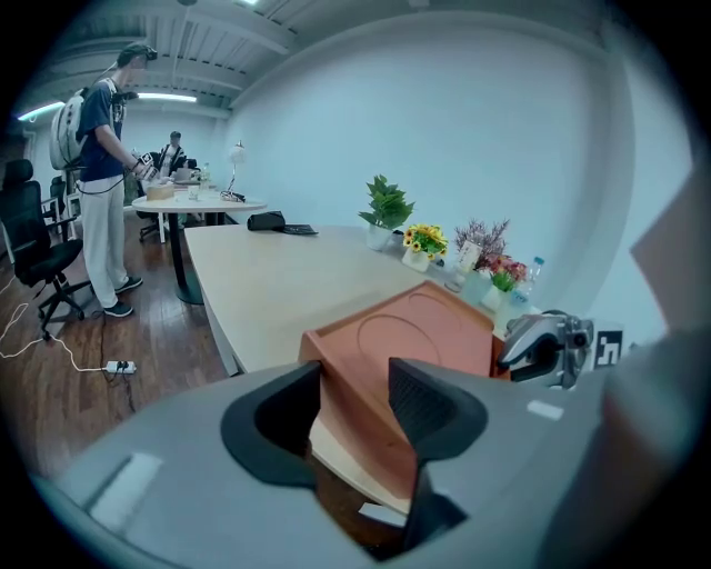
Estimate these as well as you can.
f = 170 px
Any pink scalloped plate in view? Nope.
